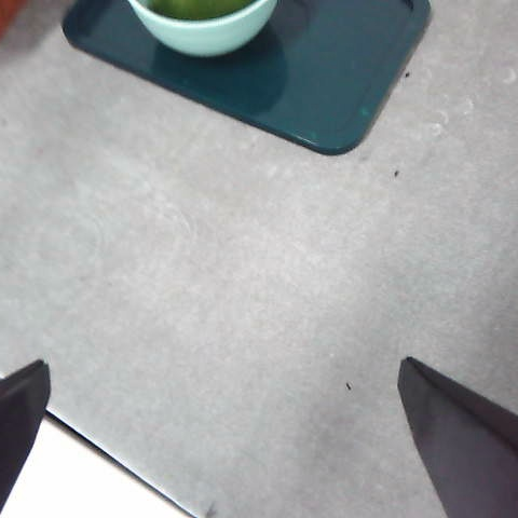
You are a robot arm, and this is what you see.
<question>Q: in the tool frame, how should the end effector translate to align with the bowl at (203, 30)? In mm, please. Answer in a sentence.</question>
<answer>The sideways and vertical offset from the gripper's axis to the bowl at (203, 30) is 15 millimeters to the left and 96 millimeters up.</answer>
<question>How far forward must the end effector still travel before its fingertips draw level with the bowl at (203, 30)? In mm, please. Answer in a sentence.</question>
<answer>The approach depth from the fingertips to the bowl at (203, 30) is about 257 millimeters.</answer>
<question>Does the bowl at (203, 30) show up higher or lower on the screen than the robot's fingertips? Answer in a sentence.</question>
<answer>In the photo, the bowl at (203, 30) appears higher than the robot's fingertips.</answer>
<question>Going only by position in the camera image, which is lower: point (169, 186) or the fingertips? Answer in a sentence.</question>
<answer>In the camera image, the fingertips appear lower than point (169, 186).</answer>
